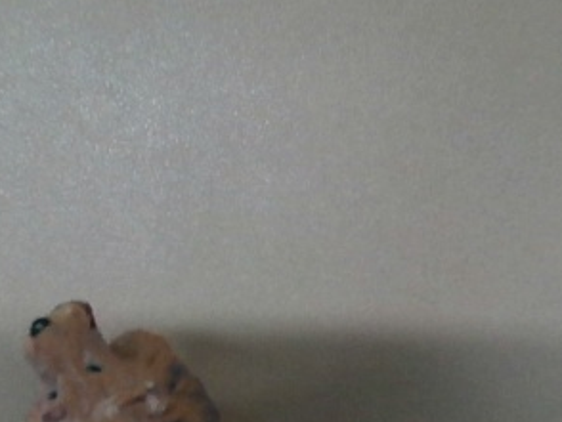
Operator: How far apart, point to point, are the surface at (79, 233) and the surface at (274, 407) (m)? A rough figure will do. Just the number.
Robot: 0.07
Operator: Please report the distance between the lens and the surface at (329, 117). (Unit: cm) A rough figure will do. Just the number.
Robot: 19
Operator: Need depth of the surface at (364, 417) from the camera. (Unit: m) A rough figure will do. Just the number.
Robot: 0.19
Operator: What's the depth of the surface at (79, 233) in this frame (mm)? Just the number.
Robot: 186
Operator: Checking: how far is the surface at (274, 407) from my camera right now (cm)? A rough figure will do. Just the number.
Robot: 19
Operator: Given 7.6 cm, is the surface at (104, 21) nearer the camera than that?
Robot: No.
